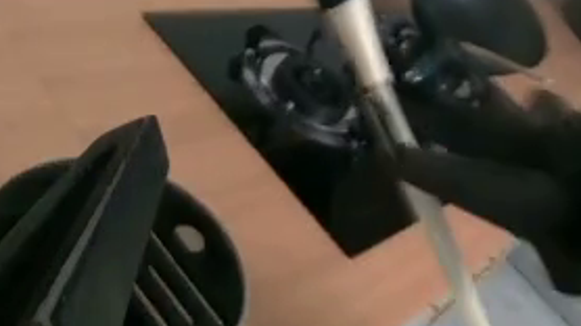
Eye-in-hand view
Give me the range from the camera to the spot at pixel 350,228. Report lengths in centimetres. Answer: 83 centimetres
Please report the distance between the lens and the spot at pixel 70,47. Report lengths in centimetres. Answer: 79 centimetres
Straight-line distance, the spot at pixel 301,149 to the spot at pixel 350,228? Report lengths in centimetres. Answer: 13 centimetres
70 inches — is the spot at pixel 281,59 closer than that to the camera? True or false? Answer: true
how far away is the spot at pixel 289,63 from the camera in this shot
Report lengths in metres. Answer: 0.96 metres
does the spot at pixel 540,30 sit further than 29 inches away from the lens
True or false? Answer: true
